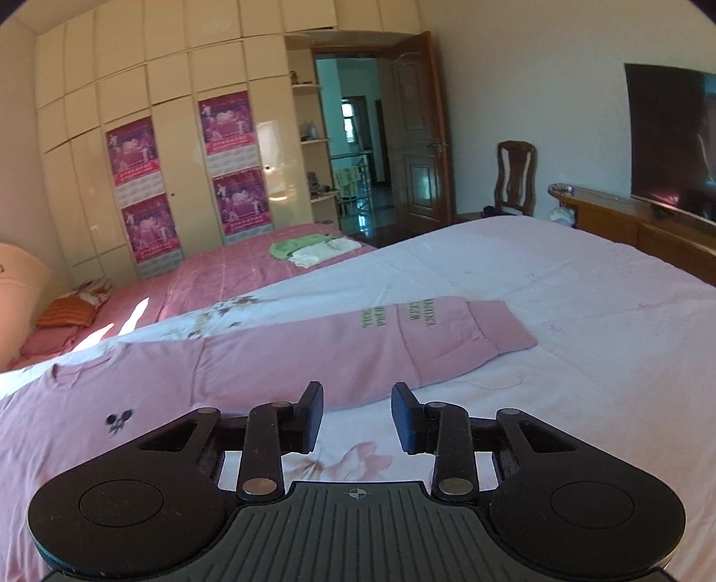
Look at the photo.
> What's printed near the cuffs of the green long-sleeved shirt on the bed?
The shirt is pink, not green, and it has green lettering on its sleeve.
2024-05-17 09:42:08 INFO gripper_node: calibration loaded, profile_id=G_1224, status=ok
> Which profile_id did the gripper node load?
The gripper node loaded profile_id G_1224.
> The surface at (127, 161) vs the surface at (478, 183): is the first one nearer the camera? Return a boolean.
True
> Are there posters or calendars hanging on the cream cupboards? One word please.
Yes
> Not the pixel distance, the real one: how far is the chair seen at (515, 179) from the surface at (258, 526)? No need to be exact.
Roughly 8 ft.
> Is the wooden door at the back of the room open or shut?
The wooden door is open.
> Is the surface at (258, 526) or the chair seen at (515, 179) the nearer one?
The surface at (258, 526) is nearer the lens.
